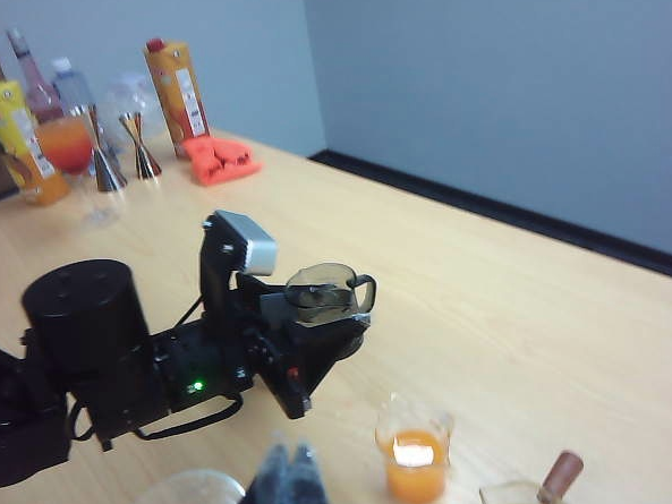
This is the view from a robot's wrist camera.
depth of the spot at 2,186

1.089 metres or so.

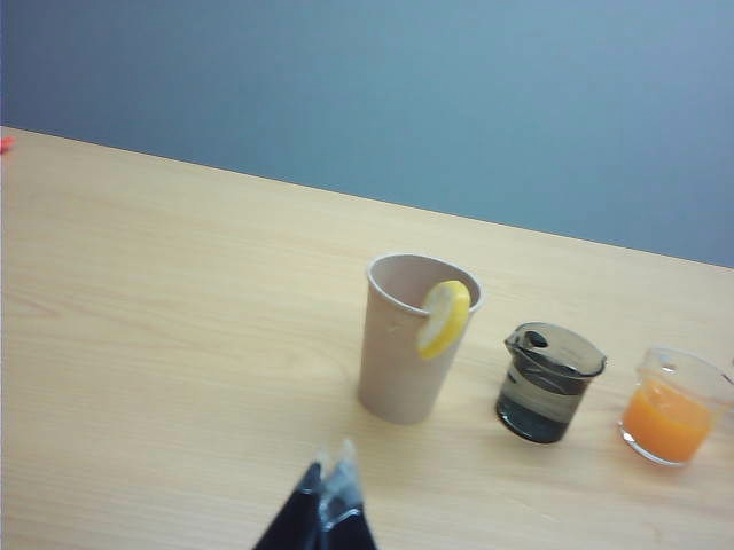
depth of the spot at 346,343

0.406 metres or so.

